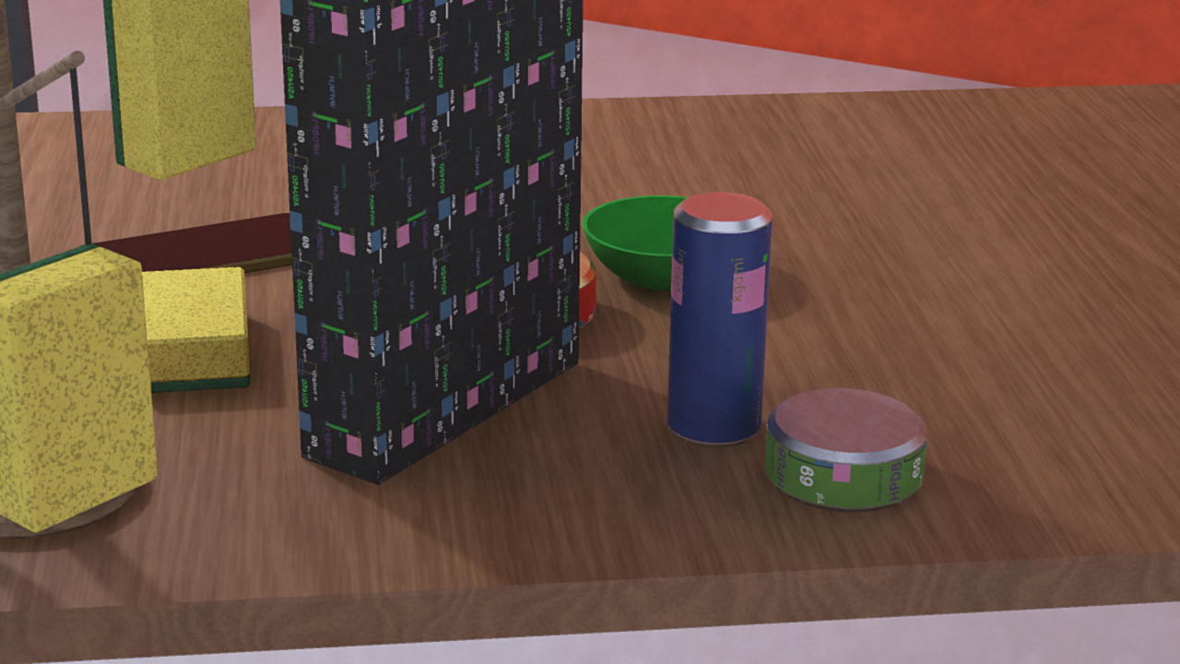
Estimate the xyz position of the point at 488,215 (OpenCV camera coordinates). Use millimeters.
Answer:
(-55, -63, 1169)

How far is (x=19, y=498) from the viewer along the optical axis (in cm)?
93.3

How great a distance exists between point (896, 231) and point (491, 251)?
41.2cm

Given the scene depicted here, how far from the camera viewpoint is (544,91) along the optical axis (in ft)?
3.89

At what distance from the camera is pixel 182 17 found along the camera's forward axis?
102.7cm

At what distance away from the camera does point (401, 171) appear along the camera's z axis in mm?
1094

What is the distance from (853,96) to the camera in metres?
1.77

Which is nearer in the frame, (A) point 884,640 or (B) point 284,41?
(B) point 284,41

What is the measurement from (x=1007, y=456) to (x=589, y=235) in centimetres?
32.8

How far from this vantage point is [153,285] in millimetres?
1303

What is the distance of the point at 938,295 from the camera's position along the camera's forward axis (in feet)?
4.56

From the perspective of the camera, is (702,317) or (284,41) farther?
(702,317)

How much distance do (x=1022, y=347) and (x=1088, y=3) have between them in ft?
9.40

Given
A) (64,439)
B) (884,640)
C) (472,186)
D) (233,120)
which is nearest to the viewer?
(64,439)

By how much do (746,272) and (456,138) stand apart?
16.9cm

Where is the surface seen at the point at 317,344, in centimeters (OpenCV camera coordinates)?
(-14.4, 0.7, 113.5)

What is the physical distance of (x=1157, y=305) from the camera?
4.529 ft
